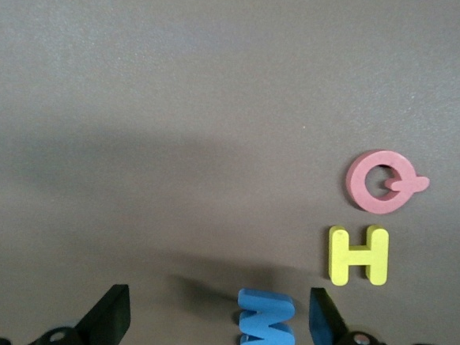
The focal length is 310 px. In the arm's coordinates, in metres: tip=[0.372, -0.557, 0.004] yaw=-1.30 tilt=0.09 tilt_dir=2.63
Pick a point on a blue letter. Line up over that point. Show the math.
Blue letter: at (265, 322)
Where the gripper would land: (222, 293)
Gap right in the picture ≈ 0.024 m
Gap up in the picture ≈ -0.011 m
Picture right, in the arm's axes = (cos(yaw), sin(yaw)) = (cos(-1.30), sin(-1.30)) = (0.267, -0.964)
Picture up, in the arm's axes = (-sin(yaw), cos(yaw)) = (0.964, 0.267)
Move = gap right × picture right + gap up × picture up = 0.024 × (0.267, -0.964) + (-0.011) × (0.964, 0.267) = (-0.004, -0.026) m
New position = tip + move = (0.372, -0.557) + (-0.004, -0.026) = (0.368, -0.583) m
Distance to move = √((-0.004)² + (-0.026)²) = 0.026 m
Lined up before moving (within 0.02 m)? 0.026 ≥ 0.02, so no
